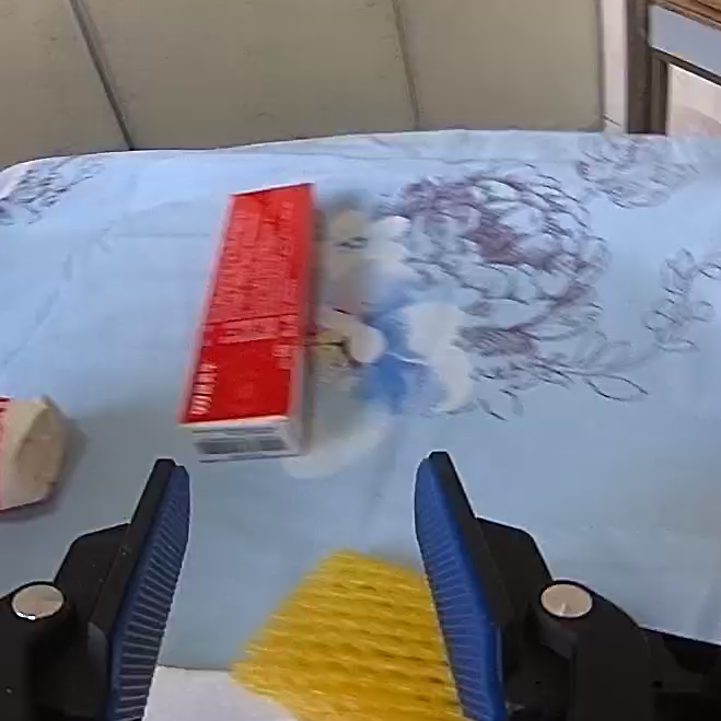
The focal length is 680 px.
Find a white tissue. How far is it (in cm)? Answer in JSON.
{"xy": [202, 717], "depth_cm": 15.5}
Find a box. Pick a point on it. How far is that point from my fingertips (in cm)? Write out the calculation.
Where the fingertips would meet: at (306, 487), depth ≈ 12.9 cm
Box: at (245, 386), depth ≈ 23.3 cm
Ahead = object depth − fingertip depth = 23.3 − 12.9 = 10.4 cm
Right of the fingertips ≈ -2.0 cm
Down from the fingertips ≈ -0.7 cm
Straight-line distance = √(ahead² + right² + down²) = √(10.4² + (-2.0)² + (-0.7)²) = 10.6 cm
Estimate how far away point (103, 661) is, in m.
0.069
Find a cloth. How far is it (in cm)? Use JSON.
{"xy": [640, 341], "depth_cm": 23.1}
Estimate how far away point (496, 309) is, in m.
0.264
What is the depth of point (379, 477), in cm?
22.0
